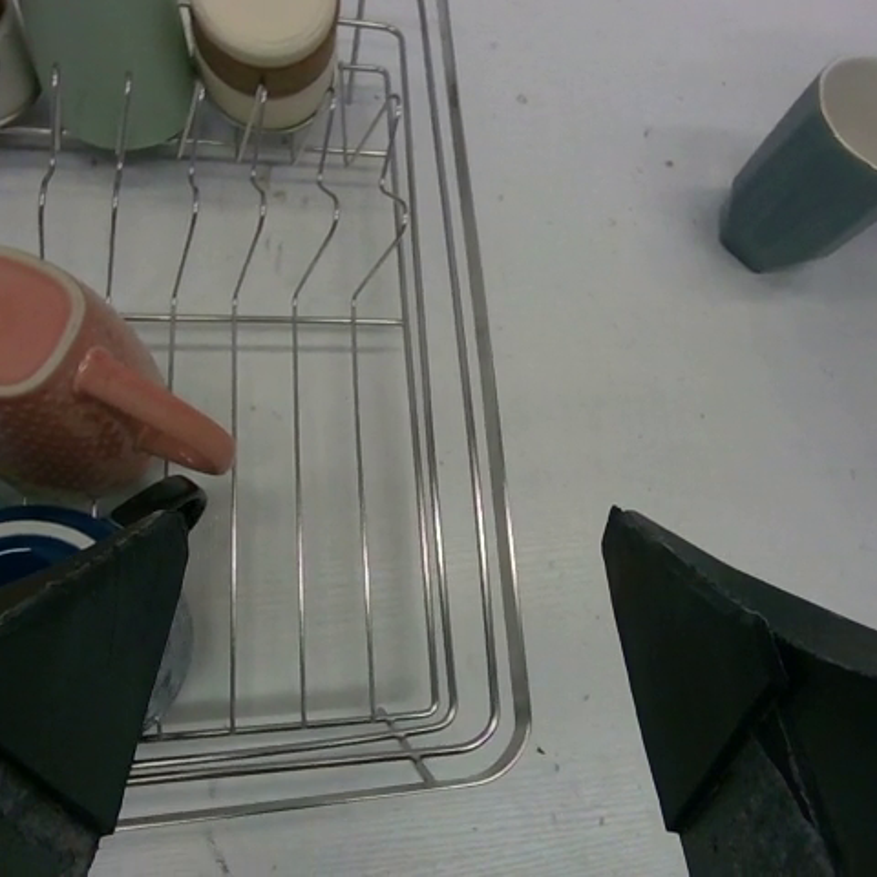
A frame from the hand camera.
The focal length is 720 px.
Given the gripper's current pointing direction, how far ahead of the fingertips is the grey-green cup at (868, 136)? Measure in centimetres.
About 31.0 centimetres, forward only.
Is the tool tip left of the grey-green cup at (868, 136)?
Yes.
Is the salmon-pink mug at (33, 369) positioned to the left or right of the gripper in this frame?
Left.
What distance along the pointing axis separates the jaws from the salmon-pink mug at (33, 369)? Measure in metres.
Close to 0.086 metres.
